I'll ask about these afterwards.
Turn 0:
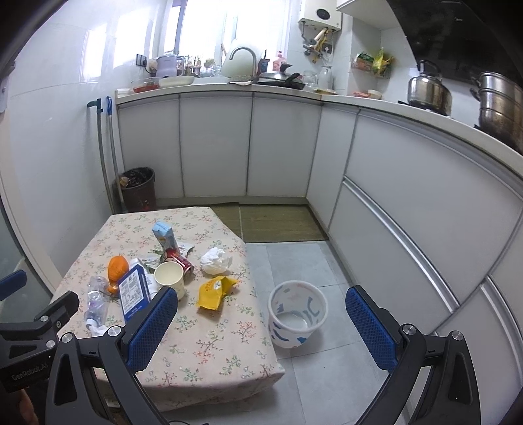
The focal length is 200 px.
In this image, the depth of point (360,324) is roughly nine centimetres.
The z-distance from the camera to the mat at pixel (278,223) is one hundred twenty-one centimetres.
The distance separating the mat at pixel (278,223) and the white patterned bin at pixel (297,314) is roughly sixty-two centimetres.
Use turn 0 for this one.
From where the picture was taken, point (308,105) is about ninety-six centimetres away.
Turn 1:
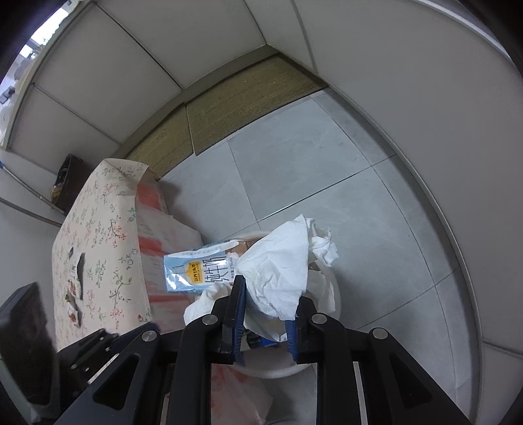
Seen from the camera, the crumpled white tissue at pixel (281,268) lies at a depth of eleven centimetres.
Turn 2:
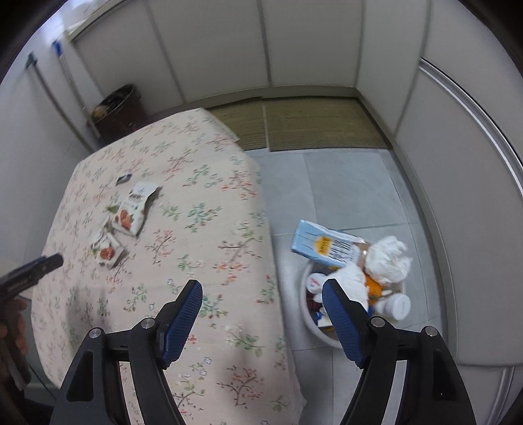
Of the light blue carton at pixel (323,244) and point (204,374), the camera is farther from the light blue carton at pixel (323,244).
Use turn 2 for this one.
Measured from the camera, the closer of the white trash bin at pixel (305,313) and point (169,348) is point (169,348).
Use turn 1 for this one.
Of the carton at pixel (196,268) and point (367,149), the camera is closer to the carton at pixel (196,268).
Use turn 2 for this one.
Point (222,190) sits twenty-nine centimetres from the camera.
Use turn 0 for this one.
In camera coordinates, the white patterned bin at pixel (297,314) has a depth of seventy centimetres.
